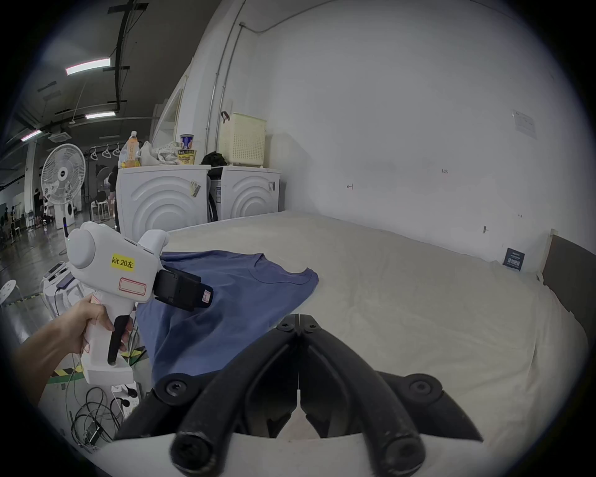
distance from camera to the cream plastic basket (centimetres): 131.0
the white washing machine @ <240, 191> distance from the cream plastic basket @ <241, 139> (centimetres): 53.9
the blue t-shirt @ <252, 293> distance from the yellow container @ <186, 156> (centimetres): 99.0
